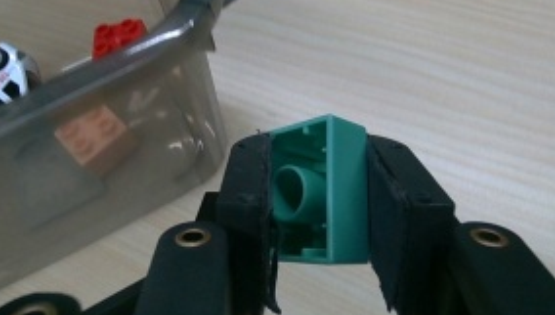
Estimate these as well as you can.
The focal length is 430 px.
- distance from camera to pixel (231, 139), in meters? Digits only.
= 0.255
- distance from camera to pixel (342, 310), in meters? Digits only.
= 0.209
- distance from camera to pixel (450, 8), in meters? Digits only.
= 0.282
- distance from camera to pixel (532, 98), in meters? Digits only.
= 0.248
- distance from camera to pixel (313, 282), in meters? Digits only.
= 0.216
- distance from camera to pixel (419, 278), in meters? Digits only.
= 0.077
